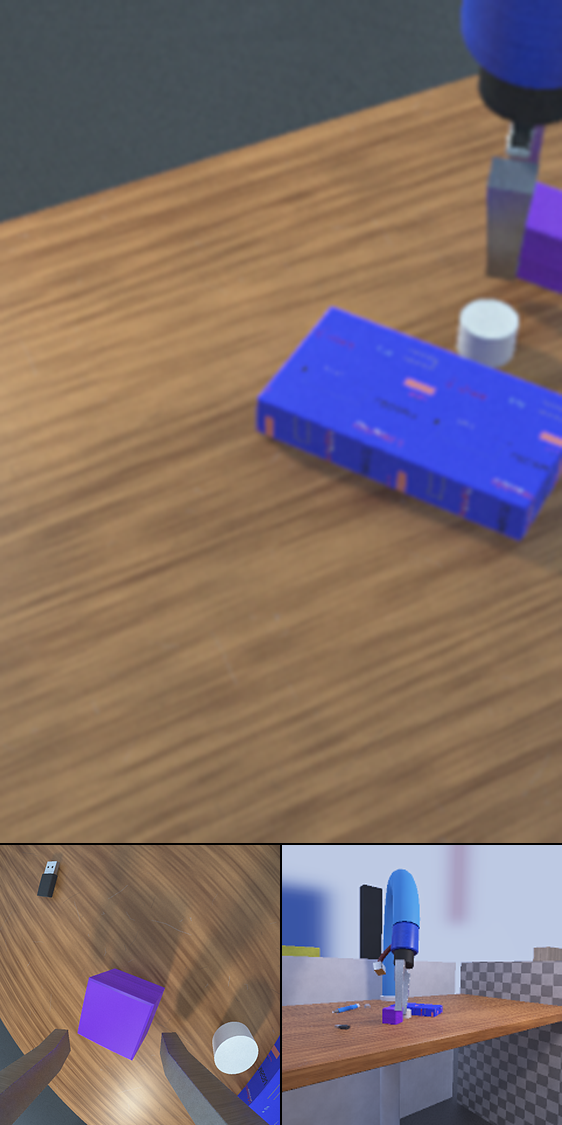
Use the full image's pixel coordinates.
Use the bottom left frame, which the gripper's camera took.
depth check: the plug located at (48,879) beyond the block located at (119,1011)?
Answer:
yep
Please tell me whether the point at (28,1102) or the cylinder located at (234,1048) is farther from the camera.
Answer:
the cylinder located at (234,1048)
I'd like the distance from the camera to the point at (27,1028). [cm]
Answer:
18.0 centimeters
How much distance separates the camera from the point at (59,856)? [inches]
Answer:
5.0 inches
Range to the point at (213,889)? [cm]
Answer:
10.4 centimeters
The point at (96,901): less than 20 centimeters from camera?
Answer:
yep
